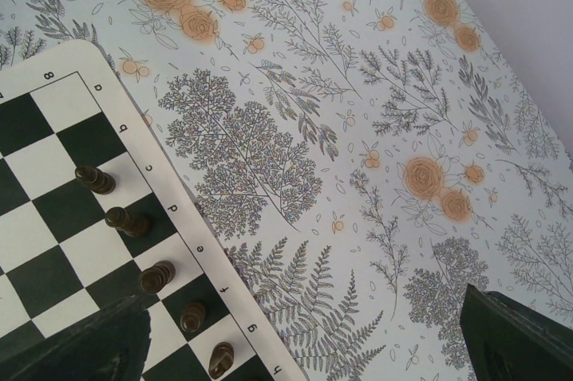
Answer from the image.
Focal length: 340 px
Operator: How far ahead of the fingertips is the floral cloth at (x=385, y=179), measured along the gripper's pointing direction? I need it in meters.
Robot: About 0.213 meters along the axis.
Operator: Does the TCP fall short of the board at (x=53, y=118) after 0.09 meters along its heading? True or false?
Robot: true
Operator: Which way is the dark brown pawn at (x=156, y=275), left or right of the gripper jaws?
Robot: Confirmed: left.
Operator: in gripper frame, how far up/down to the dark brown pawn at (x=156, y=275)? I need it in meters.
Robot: Go 0.066 meters down.
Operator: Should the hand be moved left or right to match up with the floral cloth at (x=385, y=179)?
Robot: right
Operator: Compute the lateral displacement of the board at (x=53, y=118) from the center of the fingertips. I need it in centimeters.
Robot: My estimate is 19.7 centimeters to the left.
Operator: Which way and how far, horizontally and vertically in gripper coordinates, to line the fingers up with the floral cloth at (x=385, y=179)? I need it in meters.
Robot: Go 0.064 meters to the right and 0.050 meters down.
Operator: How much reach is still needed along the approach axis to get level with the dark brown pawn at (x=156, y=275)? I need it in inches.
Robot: Approx. 3.8 inches.
